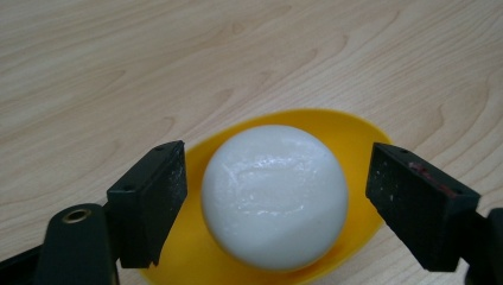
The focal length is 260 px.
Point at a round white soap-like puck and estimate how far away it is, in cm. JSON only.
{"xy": [274, 192], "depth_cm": 9.9}
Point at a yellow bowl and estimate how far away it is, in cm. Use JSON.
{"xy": [195, 264], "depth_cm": 11.8}
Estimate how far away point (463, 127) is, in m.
0.19
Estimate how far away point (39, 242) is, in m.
0.16
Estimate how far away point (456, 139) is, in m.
0.19
